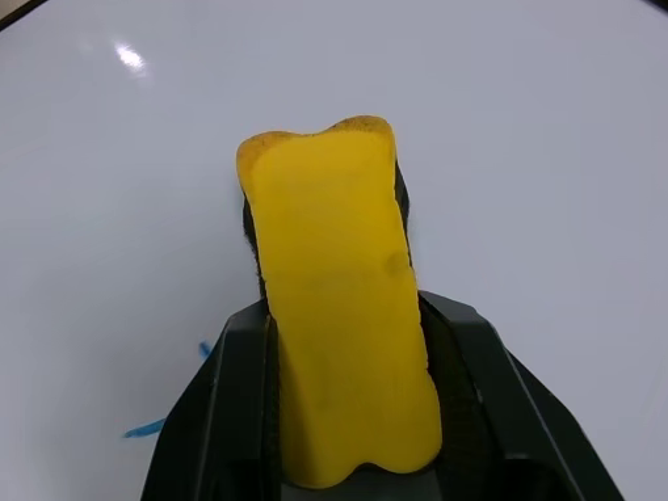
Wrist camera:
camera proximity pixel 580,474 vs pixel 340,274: Pixel 580,474
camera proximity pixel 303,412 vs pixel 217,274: Pixel 303,412
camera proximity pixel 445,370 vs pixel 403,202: Pixel 445,370
